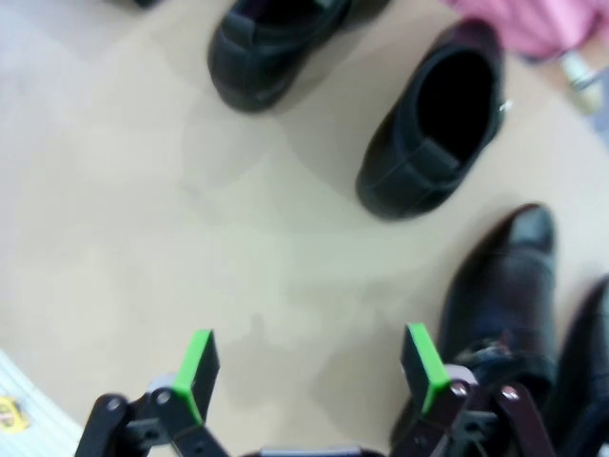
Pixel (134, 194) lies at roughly 26 cm from the camera.
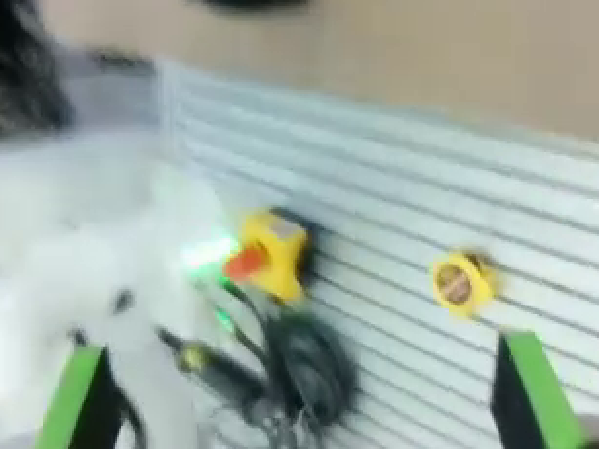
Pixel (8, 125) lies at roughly 322 cm from the camera.
